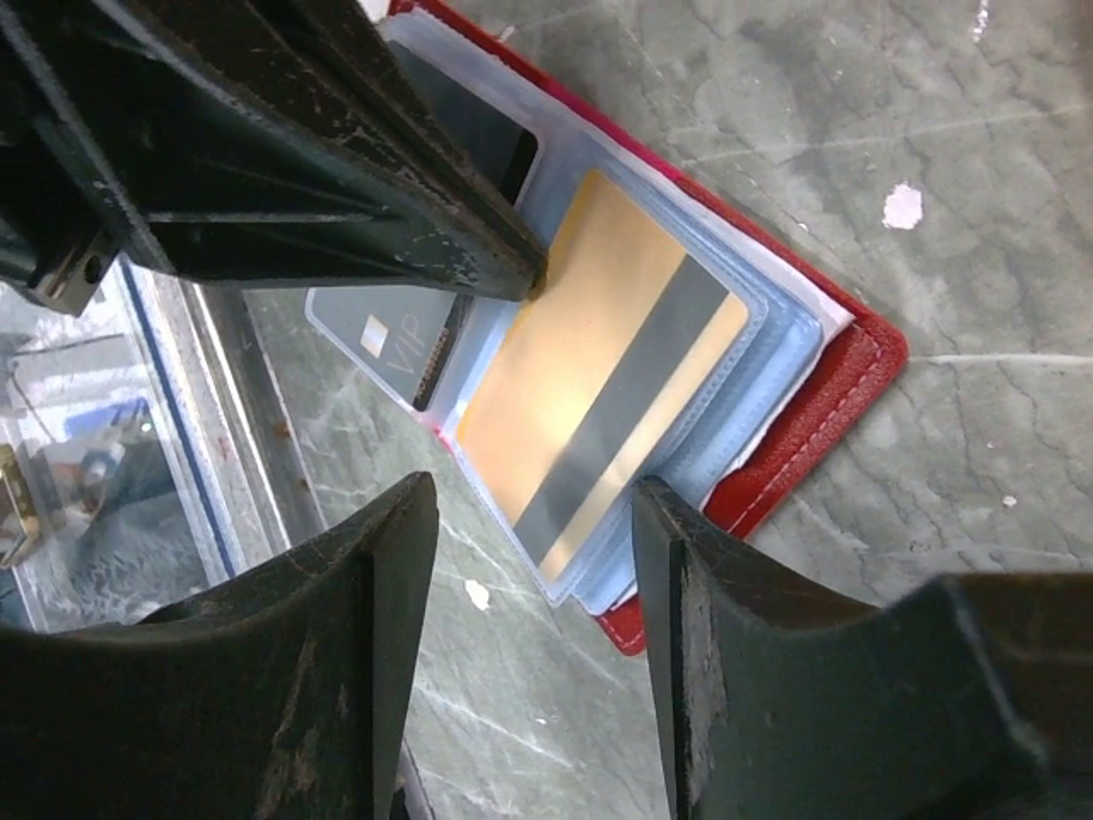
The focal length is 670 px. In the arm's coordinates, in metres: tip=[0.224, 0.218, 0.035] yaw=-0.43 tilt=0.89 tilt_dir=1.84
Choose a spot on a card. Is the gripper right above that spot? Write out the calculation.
Card: pixel (602, 359)
Going straight down, the gripper lands at: (577, 467)
Error right in the picture: about 0.005 m
Error up in the picture: about 0.025 m
Picture right, in the arm's axes = (cos(yaw), sin(yaw)) = (cos(-0.43), sin(-0.43)) = (0.909, -0.417)
Picture up, in the arm's axes = (-sin(yaw), cos(yaw)) = (0.417, 0.909)
Move = error right * picture right + error up * picture up = 0.005 * (0.909, -0.417) + 0.025 * (0.417, 0.909) = (0.015, 0.021) m
Goal = tip + move = (0.224, 0.218) + (0.015, 0.021) = (0.239, 0.239) m
Length of the move = sqrt(0.015^2 + 0.021^2) = 0.026 m
Lined up (within 0.02 m)? 0.026 >= 0.02, so no
